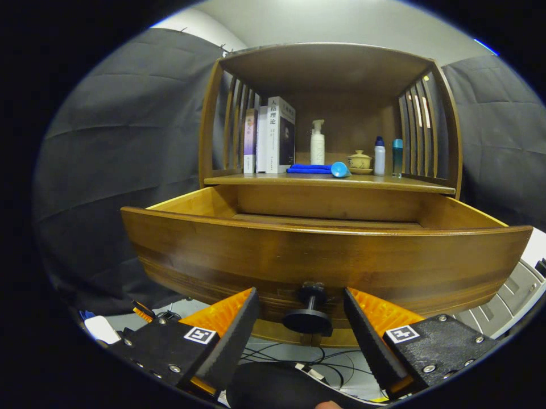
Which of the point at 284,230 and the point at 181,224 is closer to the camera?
the point at 284,230

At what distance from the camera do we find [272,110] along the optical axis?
47.5 cm

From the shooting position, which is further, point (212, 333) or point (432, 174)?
point (432, 174)

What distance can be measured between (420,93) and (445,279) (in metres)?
0.531

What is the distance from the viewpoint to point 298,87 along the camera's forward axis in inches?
21.42

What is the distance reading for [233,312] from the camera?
106mm

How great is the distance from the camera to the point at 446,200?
233 millimetres

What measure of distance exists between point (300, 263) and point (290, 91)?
71.2cm

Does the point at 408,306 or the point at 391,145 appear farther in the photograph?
the point at 391,145

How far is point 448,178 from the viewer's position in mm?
240

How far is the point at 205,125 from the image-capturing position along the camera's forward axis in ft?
1.171

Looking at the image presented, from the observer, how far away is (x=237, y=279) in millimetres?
159

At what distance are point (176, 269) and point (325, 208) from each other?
1.148 ft

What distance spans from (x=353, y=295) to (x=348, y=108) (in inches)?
27.10

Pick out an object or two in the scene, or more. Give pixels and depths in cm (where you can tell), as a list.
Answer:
- cabinet (329, 113): 58.5 cm
- folded blue cloth (310, 170)
- wooden drawer (324, 255): 12.6 cm
- pump bottle (318, 144): 53.0 cm

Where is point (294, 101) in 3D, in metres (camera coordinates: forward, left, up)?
(0.612, -0.066, 0.454)

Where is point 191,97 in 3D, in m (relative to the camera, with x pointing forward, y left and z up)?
(0.883, 0.535, 0.755)

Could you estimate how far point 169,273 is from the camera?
198 mm
